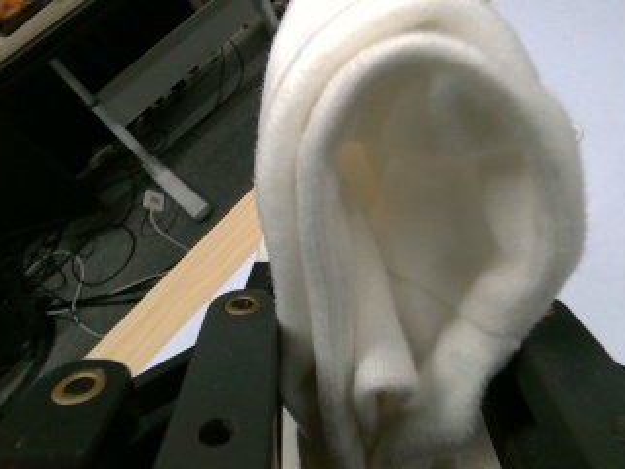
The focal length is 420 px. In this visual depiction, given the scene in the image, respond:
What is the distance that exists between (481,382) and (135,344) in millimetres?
468

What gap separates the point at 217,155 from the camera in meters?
1.623

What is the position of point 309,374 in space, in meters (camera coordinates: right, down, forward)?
(0.000, 0.024, 0.074)

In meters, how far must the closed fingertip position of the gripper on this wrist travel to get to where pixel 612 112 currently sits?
0.391

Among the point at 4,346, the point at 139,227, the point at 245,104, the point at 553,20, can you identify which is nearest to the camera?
the point at 553,20

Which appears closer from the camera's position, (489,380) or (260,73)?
(489,380)

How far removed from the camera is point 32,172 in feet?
4.510

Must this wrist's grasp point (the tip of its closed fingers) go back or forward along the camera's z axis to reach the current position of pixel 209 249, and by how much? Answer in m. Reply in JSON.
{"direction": "forward", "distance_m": 0.394}

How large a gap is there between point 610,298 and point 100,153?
6.823 ft

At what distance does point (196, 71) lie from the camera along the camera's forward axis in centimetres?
200.2

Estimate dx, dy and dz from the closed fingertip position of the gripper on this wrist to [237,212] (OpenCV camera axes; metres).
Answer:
(-0.108, -0.034, 0.414)

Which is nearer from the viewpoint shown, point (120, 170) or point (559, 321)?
point (559, 321)

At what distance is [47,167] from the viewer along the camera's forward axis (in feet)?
4.455

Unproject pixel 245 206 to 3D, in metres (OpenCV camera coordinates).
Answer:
(-0.082, -0.035, 0.526)

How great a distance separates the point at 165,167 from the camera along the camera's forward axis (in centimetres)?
165.8

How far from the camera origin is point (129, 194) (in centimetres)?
169.7

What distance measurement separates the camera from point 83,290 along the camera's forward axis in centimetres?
149.0

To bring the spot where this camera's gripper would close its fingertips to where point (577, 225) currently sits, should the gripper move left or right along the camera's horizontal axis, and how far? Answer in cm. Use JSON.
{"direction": "right", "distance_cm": 2.1}

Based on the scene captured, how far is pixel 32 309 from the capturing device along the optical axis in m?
1.432

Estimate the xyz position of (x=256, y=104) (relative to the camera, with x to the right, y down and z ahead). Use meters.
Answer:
(-0.222, -0.524, 1.715)

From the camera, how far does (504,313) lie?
0.064 m

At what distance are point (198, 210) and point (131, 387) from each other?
4.714 feet

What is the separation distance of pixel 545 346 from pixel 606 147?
0.380m

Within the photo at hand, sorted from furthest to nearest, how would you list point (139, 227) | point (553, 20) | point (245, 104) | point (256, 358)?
point (245, 104), point (139, 227), point (553, 20), point (256, 358)

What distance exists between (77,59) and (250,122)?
68.6cm

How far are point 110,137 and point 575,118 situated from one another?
194.4cm

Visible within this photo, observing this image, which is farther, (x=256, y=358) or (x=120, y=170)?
(x=120, y=170)
